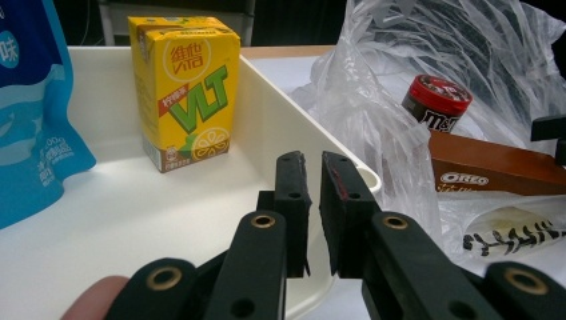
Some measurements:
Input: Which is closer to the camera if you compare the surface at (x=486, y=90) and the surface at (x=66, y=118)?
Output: the surface at (x=66, y=118)
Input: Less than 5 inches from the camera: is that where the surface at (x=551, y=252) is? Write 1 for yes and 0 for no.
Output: 0
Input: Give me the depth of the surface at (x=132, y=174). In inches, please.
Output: 8.9 inches
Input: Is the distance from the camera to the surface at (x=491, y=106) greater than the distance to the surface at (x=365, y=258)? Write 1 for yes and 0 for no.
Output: 1
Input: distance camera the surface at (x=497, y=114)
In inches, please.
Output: 13.4 inches
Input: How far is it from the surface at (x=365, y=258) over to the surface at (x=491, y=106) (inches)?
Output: 14.3 inches
